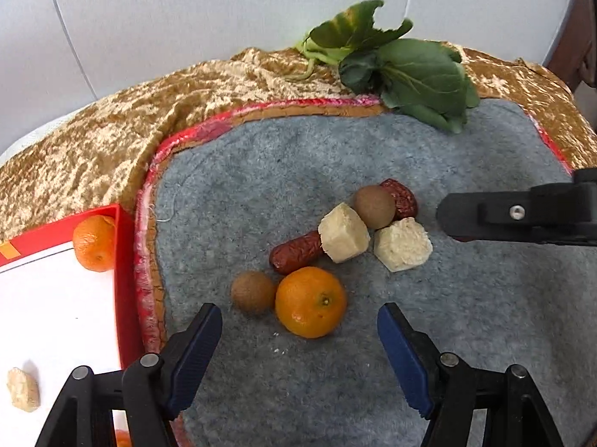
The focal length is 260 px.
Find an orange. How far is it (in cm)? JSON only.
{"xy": [311, 301], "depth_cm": 11.5}
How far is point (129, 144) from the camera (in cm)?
17.0
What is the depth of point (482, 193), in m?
0.09
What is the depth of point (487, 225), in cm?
8.3
